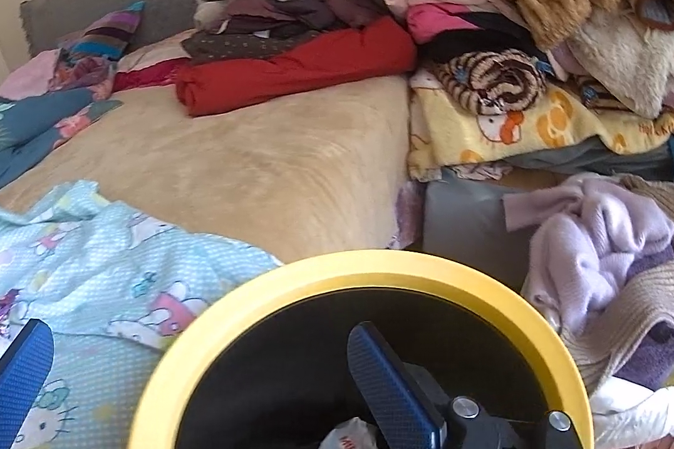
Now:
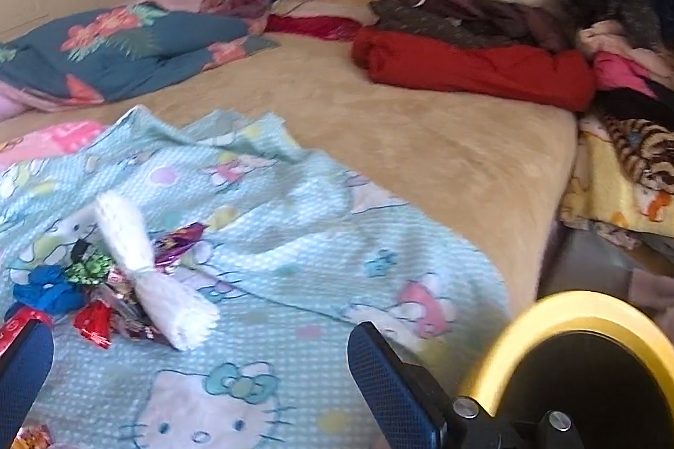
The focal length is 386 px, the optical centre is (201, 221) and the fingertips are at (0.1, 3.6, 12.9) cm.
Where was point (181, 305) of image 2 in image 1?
out of view
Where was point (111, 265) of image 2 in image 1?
out of view
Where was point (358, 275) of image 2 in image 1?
[127, 298]
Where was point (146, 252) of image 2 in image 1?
out of view
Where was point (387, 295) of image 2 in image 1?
[143, 308]
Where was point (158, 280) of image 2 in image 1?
out of view
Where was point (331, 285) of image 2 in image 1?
[105, 311]
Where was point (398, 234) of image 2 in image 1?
[159, 256]
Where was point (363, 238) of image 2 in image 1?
[134, 267]
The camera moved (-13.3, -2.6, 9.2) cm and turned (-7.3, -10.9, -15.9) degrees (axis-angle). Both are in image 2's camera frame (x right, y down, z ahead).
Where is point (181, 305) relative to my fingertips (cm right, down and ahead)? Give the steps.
In image 1: out of view, so can't triangulate
Depth: about 24.8 cm
Right of the camera = (x - centre x) * depth / focal length = (181 - 201) * 24.8 / 386 = -1.3 cm
Down from the camera = (y - centre y) * depth / focal length = (305 - 221) * 24.8 / 386 = 5.4 cm
From the fingertips = (right, down, depth) - fingertips = (-1.3, 5.4, 24.8) - (0.1, 3.6, 12.9) = (-1.4, 1.8, 11.9) cm
Would the fingertips close on that exact spot? no
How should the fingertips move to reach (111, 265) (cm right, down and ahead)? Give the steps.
In image 1: out of view, so can't triangulate
Depth: about 30.5 cm
Right of the camera: about -7.3 cm
Down from the camera: about 3.6 cm
From the fingertips = (right, down, depth) - fingertips = (-7.3, 3.6, 30.5) - (0.1, 3.6, 12.9) = (-7.4, 0.0, 17.6) cm
Would the fingertips close on that exact spot? no
